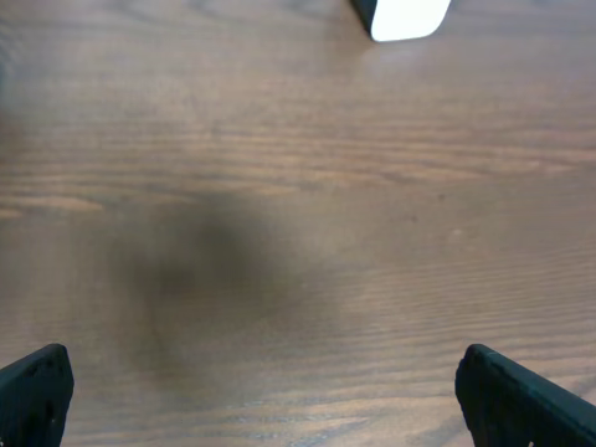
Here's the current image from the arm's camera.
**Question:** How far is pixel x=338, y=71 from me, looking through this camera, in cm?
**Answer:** approximately 42.3 centimeters

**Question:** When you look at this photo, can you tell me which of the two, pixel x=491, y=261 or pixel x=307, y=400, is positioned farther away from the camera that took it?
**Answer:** pixel x=491, y=261

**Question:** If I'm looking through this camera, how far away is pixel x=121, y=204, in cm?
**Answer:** approximately 31.3 centimeters

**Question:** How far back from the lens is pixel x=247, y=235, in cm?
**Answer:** approximately 32.1 centimeters

